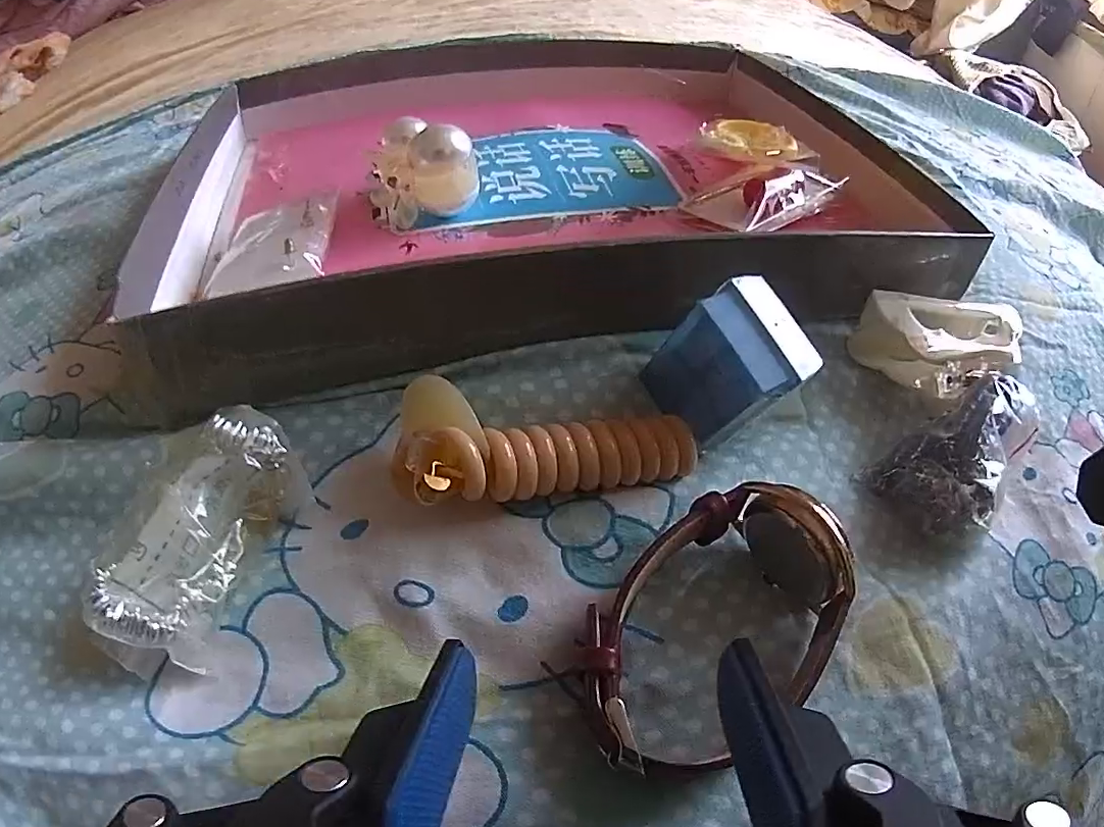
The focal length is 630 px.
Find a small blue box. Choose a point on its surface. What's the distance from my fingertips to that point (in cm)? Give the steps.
Where the fingertips would meet: at (591, 670), depth ≈ 13.1 cm
Small blue box: at (738, 351), depth ≈ 14.4 cm
Forward = object depth - fingertip depth = 14.4 - 13.1 = 1.3 cm
Right of the fingertips ≈ 3.5 cm
Down from the fingertips ≈ -7.2 cm
Total distance = sqrt(forward^2 + right^2 + down^2) = sqrt(1.3^2 + 3.5^2 + (-7.2)^2) = 8.1 cm
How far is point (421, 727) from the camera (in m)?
0.090
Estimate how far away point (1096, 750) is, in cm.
13.7
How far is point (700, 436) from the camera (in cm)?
16.8
